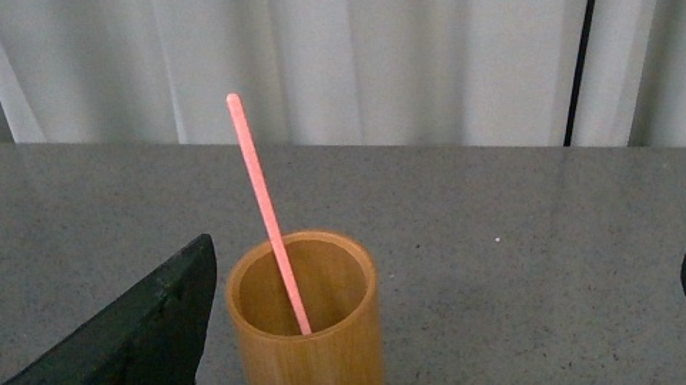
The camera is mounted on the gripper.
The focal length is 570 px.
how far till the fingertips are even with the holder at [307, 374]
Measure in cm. 9.5 centimetres
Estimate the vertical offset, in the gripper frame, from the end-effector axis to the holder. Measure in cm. down by 16.5 centimetres
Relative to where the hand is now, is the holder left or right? left
